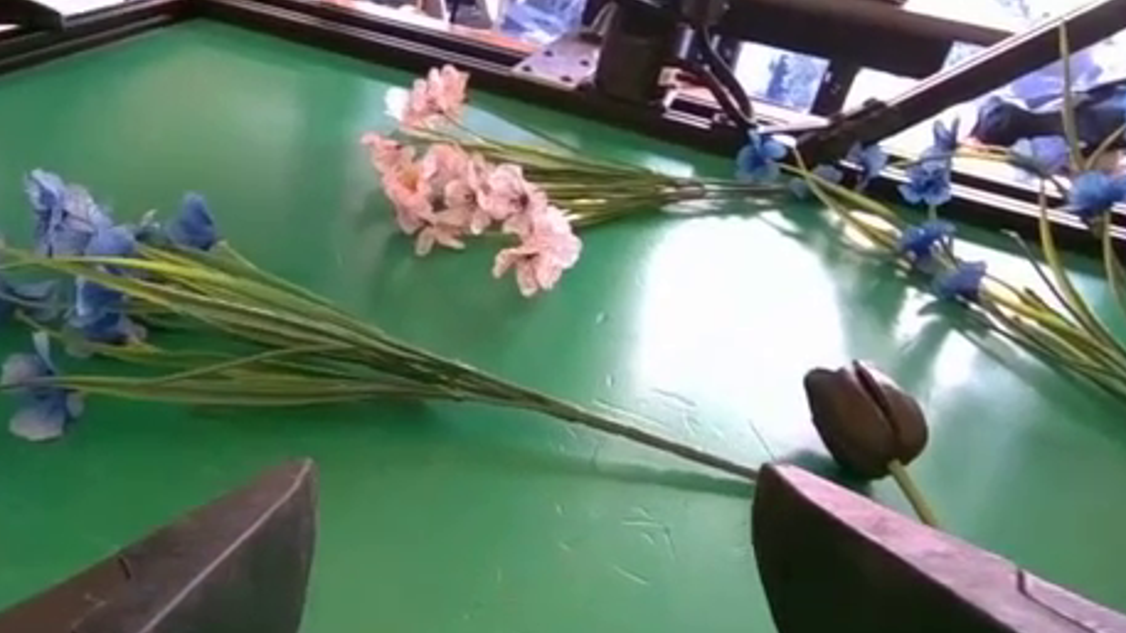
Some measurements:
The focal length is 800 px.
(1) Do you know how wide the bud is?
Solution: Roughly 3 cm
